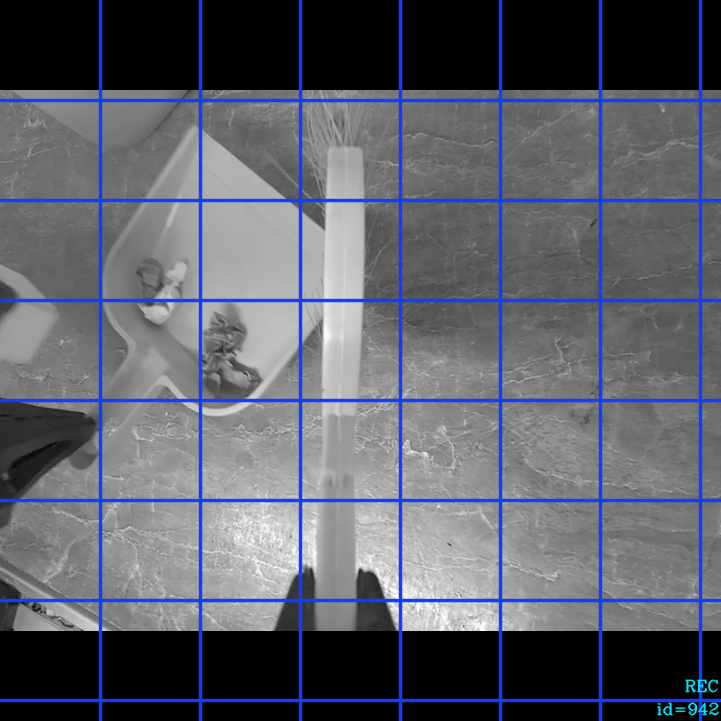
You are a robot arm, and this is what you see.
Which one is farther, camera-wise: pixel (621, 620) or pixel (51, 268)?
pixel (51, 268)
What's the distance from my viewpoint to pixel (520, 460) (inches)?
10.5 in
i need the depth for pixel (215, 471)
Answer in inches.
12.4 in
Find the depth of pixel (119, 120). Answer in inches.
13.0 in
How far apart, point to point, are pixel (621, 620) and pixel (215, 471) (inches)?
10.8 in
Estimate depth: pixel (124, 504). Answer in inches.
13.1 in
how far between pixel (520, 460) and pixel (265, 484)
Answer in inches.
6.9 in
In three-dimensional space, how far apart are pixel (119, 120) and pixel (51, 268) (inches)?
5.9 in
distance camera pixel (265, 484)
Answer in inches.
12.0 in
